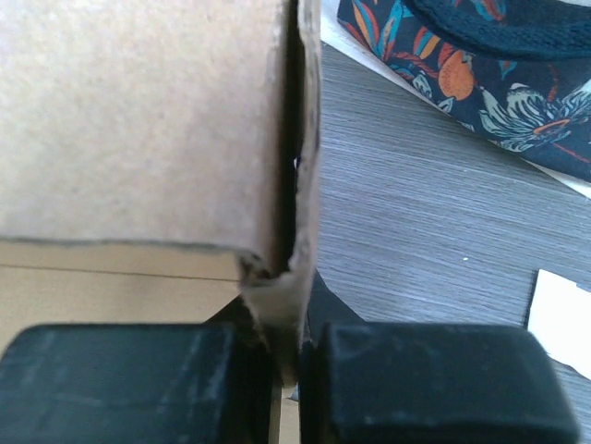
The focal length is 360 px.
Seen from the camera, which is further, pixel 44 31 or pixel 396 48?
pixel 396 48

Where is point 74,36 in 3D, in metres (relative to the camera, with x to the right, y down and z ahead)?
(-0.042, -0.035, 0.067)

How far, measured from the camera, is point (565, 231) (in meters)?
0.23

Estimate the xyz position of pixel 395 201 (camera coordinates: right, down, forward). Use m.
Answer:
(0.065, -0.013, 0.237)

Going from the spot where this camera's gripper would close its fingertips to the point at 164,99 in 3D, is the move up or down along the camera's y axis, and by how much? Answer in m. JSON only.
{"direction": "up", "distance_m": 0.039}

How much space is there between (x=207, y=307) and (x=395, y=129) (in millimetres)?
177

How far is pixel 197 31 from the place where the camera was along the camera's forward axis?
0.07m

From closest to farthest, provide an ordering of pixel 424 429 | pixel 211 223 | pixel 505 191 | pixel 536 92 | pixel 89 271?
pixel 424 429, pixel 211 223, pixel 536 92, pixel 89 271, pixel 505 191

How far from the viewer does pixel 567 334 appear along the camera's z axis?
20.2 cm

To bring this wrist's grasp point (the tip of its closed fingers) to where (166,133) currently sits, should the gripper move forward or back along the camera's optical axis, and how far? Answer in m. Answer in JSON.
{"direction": "back", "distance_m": 0.091}

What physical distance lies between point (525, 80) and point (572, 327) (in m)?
0.14

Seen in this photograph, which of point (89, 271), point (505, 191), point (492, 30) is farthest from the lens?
point (505, 191)

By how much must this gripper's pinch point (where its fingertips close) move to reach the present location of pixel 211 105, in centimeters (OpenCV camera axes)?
(-1.2, -3.7, -8.9)

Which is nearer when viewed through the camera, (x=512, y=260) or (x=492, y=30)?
(x=492, y=30)

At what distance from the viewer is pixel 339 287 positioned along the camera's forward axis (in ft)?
0.70

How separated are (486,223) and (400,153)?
0.238 feet

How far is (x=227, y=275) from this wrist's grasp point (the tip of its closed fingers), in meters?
0.07

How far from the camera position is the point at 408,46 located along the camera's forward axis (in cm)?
23.4

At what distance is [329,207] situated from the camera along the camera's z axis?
0.23 metres

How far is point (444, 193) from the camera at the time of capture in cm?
24.0

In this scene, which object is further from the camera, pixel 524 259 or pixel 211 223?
pixel 524 259

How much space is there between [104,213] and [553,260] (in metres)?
0.25

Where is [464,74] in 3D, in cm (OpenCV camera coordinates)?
(10.0, -8.8, 21.4)

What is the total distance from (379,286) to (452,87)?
133 mm

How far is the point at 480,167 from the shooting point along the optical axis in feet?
0.81

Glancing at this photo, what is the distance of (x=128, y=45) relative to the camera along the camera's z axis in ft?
0.22

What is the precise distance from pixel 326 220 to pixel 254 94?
17.1 cm
